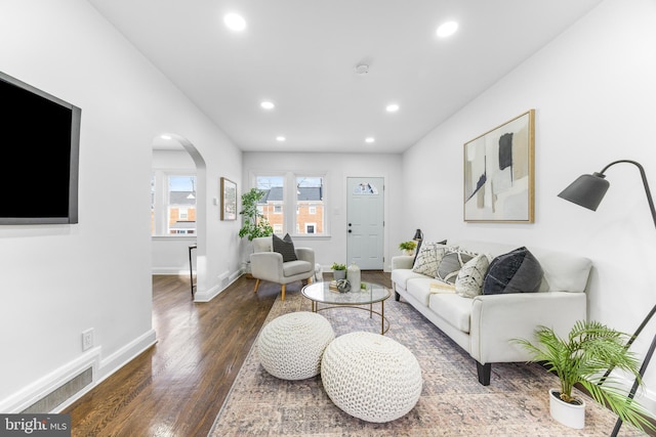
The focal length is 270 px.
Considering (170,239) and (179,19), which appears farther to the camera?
(170,239)

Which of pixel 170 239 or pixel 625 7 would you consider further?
pixel 170 239

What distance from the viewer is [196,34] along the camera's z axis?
2.05m

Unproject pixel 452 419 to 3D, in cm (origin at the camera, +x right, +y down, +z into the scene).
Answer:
(69, 112, 152)

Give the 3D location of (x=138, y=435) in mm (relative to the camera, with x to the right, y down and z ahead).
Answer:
(-967, 1111, 1396)

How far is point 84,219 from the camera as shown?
1761mm

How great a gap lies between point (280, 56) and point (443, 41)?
1327mm

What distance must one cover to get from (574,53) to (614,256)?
4.76 feet

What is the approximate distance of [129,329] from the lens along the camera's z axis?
2148 mm

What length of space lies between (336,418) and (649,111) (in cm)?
248

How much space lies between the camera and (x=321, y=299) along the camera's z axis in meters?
2.52

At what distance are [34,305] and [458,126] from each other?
4.17 metres

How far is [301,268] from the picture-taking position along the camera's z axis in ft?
13.2

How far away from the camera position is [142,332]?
230 centimetres

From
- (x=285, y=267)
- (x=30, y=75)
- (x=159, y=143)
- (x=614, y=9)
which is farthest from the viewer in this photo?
(x=159, y=143)

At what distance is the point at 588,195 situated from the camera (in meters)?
1.55

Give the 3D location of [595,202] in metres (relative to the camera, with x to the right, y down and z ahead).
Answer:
(1.51, -0.09, 1.55)

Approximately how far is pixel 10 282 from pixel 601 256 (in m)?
3.40

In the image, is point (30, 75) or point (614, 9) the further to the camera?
point (614, 9)

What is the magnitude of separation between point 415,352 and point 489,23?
2557mm

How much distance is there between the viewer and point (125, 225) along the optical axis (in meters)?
2.13

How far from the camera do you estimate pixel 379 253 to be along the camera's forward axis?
5.75m

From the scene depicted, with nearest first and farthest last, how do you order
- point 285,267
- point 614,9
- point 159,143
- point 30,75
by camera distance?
point 30,75 → point 614,9 → point 285,267 → point 159,143
